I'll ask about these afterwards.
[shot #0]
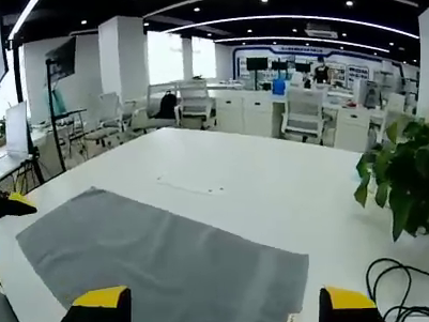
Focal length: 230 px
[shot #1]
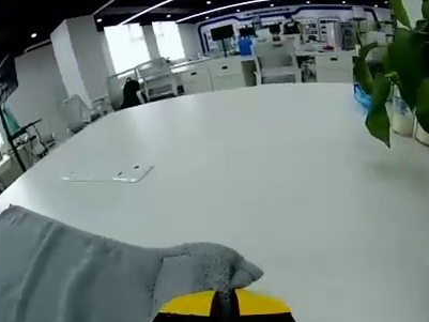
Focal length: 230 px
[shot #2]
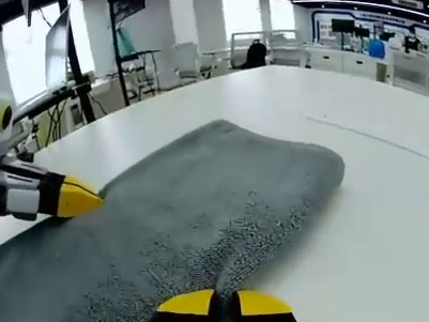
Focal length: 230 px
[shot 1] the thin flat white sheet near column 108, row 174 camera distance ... 41 cm
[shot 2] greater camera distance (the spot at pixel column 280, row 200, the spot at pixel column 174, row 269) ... the spot at pixel column 280, row 200
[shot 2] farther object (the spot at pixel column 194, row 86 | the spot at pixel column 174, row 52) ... the spot at pixel column 174, row 52
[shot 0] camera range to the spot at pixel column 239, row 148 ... 100 cm
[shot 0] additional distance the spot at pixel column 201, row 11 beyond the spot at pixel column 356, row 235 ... 433 cm
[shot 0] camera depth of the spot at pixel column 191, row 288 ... 34 cm
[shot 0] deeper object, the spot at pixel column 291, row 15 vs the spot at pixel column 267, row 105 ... the spot at pixel column 291, row 15
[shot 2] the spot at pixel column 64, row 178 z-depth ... 18 cm
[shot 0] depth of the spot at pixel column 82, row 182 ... 76 cm
